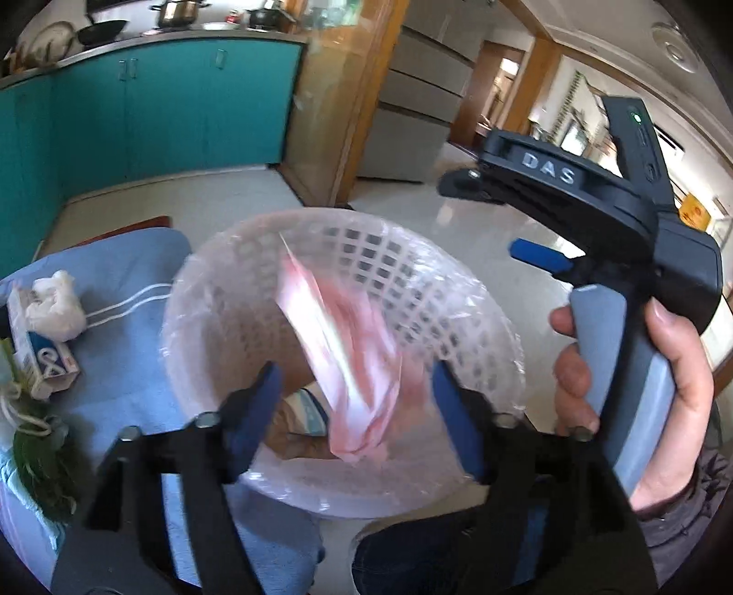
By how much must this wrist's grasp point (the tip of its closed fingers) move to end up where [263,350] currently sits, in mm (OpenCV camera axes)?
(-88, 20, 128)

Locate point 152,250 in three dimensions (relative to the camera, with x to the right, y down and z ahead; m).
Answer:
(-0.210, -0.045, 0.236)

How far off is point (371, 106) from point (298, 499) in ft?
4.18

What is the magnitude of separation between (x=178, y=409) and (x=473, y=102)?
5.41 meters

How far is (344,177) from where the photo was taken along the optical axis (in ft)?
3.35

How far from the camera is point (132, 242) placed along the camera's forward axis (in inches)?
9.22

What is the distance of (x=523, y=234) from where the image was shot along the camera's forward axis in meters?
2.02

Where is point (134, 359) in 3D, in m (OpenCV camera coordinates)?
(-0.167, 0.050, 0.161)

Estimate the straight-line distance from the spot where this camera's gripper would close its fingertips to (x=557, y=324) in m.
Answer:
0.12

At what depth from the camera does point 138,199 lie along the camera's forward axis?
3.256ft

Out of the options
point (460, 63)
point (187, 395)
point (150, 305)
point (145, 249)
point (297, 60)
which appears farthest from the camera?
point (460, 63)

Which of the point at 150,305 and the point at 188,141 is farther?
the point at 188,141

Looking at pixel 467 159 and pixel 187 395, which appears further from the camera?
pixel 467 159

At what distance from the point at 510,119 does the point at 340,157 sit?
12.351 feet

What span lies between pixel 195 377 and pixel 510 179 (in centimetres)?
18.3

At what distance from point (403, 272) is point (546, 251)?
16.7 centimetres

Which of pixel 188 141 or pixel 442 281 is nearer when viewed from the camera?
pixel 442 281

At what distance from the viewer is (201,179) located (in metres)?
1.23

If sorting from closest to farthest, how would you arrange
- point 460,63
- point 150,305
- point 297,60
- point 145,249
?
point 150,305, point 145,249, point 297,60, point 460,63

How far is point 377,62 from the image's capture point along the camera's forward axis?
694mm

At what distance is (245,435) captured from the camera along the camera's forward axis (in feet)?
0.25

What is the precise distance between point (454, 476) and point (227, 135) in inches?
61.43

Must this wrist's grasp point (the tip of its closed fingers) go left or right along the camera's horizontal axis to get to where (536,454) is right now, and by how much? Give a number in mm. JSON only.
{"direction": "right", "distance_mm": 51}

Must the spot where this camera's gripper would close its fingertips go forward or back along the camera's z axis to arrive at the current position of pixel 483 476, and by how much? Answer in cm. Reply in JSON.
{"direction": "back", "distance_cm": 7.0}

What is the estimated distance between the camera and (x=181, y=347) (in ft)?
0.45

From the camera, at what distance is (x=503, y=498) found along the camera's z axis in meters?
0.04

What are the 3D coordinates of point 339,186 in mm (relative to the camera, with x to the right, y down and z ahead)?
(-59, -415, 1033)
